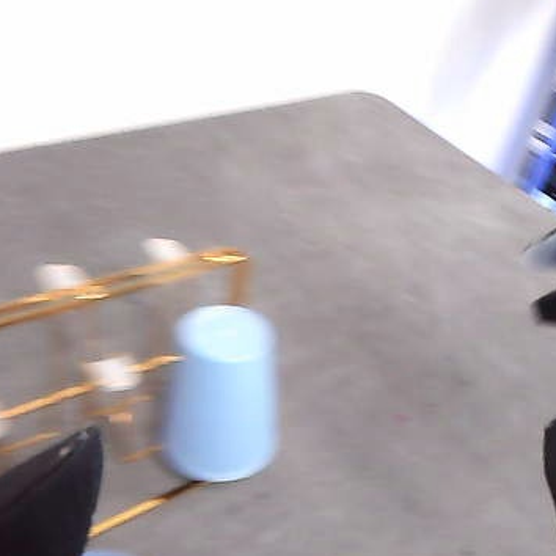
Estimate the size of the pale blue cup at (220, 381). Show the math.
Actual size: about 13.2 cm
Edge pixels: (220, 305), (220, 481)
Apparent size = 481 - 305 = 176 px
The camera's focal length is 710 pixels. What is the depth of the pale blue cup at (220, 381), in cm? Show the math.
Distance = focal length * actual size / apparent size = 710 * 13.2 / 176 = 53.2 cm
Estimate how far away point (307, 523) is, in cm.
55.4
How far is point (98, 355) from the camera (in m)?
0.64
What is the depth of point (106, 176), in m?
0.83
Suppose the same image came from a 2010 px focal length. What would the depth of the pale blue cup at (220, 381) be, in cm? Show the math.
Distance = focal length * actual size / apparent size = 2010 * 13.2 / 176 = 150.8 cm
